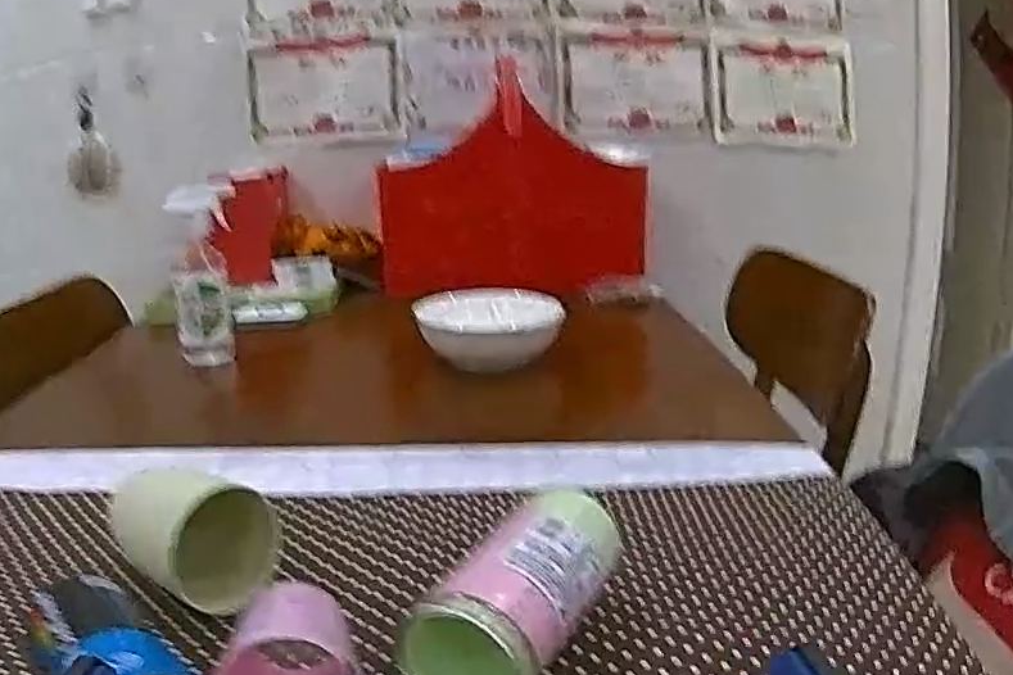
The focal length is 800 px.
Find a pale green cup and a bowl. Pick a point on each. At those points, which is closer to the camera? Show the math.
Pale green cup: pixel (224, 530), depth ≈ 47.8 cm
Bowl: pixel (458, 339), depth ≈ 83.9 cm
Compare the depths: 47.8 < 83.9
Answer: pale green cup
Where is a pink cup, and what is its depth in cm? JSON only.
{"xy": [288, 647], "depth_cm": 33.8}
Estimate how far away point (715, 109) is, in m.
1.273
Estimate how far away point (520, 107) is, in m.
1.096
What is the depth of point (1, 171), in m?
1.347
